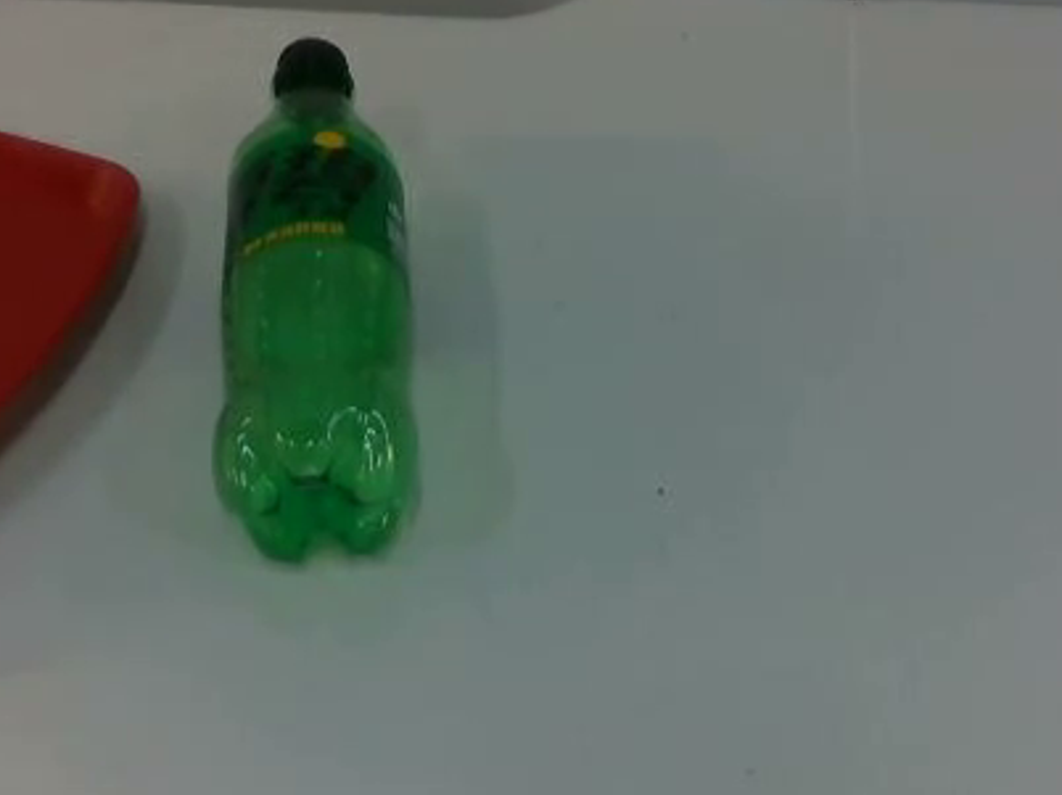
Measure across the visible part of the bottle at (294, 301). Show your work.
Actual size ≈ 6.0 cm
Opposite edges: (223, 301), (408, 301)
Size in the image = 408 − 223 = 185 px
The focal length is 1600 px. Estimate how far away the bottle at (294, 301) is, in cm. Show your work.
Distance from the camera = focal length × actual size / size in the image = 1600 × 6.0 / 185 = 51.9 cm
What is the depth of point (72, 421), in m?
0.557
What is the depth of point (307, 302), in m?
0.510
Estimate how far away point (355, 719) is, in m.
0.474
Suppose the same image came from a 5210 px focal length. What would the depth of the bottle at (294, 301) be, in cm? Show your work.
Distance from the camera = focal length × actual size / size in the image = 5210 × 6.0 / 185 = 169.0 cm
